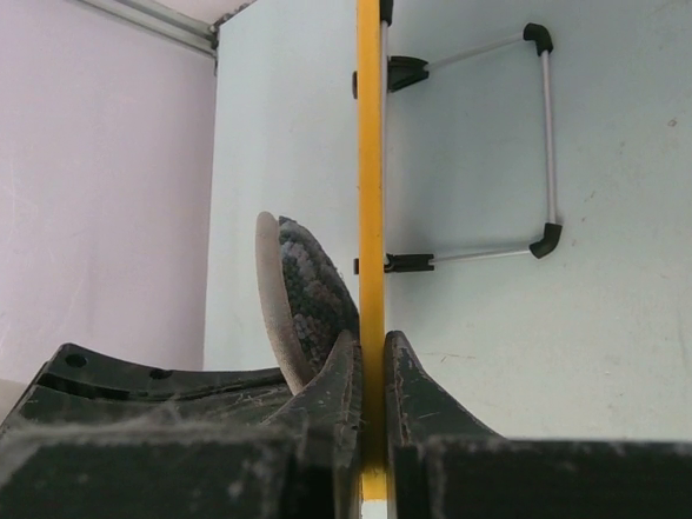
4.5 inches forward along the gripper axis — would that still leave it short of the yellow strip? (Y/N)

N

